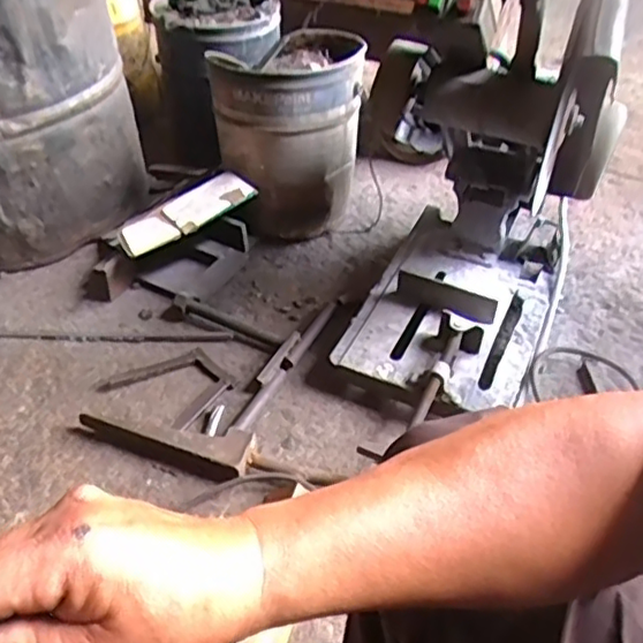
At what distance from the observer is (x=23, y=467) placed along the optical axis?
1021 mm

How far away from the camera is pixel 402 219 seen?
147.9 centimetres

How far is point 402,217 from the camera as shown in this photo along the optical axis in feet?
4.861

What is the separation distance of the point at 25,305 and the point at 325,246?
594mm

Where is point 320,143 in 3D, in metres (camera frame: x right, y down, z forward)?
(-0.001, -0.345, 1.318)

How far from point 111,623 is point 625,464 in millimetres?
239

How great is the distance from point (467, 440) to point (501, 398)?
0.748 meters

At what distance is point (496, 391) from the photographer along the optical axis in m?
1.065

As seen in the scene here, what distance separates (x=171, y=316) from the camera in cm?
126.7

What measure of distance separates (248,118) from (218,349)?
1.427ft

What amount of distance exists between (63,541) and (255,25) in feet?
4.317

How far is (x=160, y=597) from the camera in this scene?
26.5 cm

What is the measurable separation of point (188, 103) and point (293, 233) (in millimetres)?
373

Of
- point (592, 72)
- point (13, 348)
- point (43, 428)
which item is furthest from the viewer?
point (13, 348)

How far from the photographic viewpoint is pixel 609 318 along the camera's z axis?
1252 millimetres

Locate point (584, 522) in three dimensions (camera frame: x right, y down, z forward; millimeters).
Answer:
(124, 95, 320)

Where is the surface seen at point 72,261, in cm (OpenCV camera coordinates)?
(-50.7, -12.3, 138.3)

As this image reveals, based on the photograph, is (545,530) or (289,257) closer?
(545,530)

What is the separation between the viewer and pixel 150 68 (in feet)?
5.630

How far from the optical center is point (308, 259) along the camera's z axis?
1.385m

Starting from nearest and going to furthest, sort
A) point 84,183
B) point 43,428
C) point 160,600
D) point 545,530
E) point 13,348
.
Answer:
point 160,600, point 545,530, point 43,428, point 13,348, point 84,183

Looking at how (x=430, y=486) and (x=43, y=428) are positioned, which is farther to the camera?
(x=43, y=428)

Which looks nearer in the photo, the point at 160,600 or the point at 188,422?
the point at 160,600
